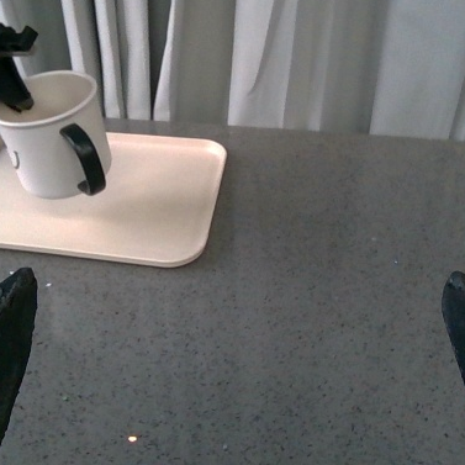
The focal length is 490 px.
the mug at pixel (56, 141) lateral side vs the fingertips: Left
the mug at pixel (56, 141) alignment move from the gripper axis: Left 0.13 metres and down 0.11 metres
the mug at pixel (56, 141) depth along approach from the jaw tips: 0.30 metres
